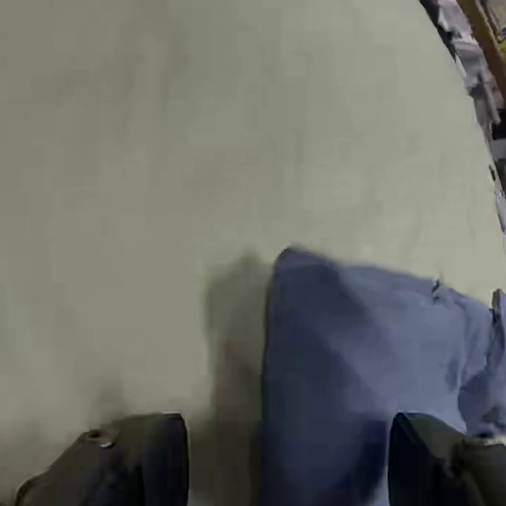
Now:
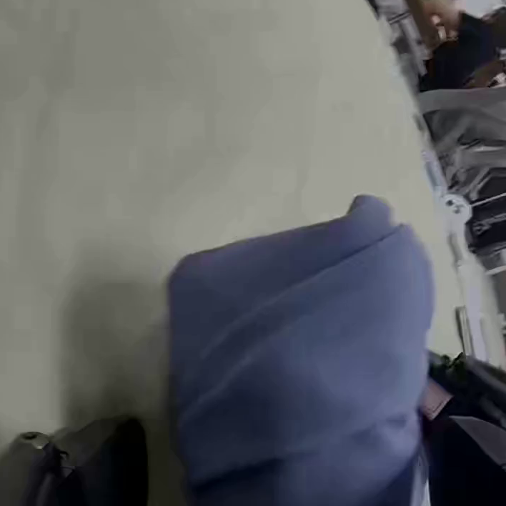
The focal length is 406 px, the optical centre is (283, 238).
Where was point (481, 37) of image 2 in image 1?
out of view
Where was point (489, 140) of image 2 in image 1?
out of view
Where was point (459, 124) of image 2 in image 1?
out of view
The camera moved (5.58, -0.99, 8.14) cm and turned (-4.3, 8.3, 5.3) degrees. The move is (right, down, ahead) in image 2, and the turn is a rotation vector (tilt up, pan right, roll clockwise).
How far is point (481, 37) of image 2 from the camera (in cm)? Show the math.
In image 1: out of view, so can't triangulate
Estimated depth ≈ 137.0 cm
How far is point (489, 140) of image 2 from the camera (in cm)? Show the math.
In image 1: out of view, so can't triangulate
Estimated depth ≈ 144.5 cm
